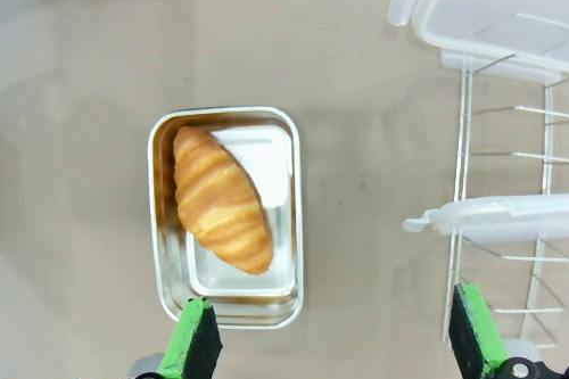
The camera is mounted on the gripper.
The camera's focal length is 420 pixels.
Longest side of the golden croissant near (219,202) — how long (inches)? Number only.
5.2
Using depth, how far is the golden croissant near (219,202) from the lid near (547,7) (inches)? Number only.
11.7
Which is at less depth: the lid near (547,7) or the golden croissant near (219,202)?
lid
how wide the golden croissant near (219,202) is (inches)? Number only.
2.7
